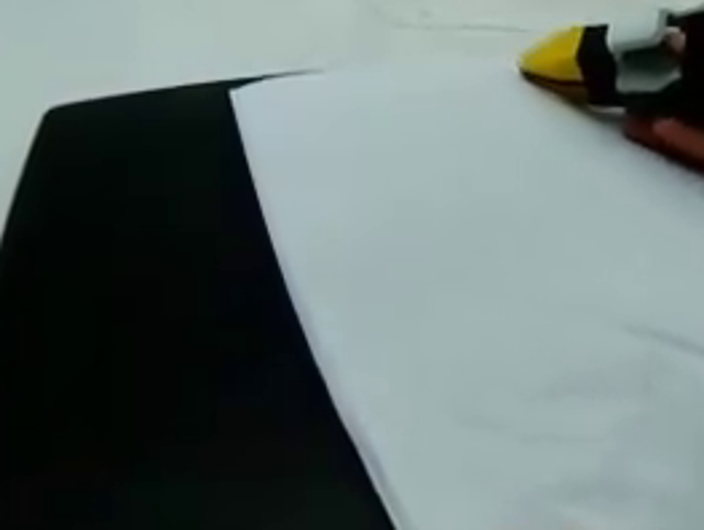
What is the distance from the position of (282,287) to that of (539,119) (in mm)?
182

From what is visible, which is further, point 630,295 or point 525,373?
point 630,295

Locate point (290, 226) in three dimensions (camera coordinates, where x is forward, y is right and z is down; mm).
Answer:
(209, -23, -14)

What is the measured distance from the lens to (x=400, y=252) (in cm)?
19.8

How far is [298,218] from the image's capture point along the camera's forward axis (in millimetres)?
212

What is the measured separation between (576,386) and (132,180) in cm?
19.3

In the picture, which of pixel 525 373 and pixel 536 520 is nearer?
pixel 536 520

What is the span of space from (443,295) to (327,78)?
0.612 feet

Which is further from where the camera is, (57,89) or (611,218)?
(57,89)

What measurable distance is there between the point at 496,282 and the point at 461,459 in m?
0.071

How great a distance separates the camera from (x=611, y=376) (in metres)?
0.152

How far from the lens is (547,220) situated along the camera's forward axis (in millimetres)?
214

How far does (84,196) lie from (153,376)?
0.346 ft

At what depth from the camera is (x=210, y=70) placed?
32.9 cm

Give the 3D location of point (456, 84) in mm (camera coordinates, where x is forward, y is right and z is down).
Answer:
(317, 57, -107)

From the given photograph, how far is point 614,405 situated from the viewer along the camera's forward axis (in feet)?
0.475

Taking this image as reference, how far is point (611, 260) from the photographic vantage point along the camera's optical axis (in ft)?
0.639

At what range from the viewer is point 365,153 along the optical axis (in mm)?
251

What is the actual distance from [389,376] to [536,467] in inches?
1.87

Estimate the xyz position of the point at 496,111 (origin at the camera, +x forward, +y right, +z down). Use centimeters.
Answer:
(29.3, 7.6, -8.5)

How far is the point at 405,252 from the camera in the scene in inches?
7.80

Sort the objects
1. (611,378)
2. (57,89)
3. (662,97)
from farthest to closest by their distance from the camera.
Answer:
1. (57,89)
2. (662,97)
3. (611,378)

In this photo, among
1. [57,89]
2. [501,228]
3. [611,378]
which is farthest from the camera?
[57,89]
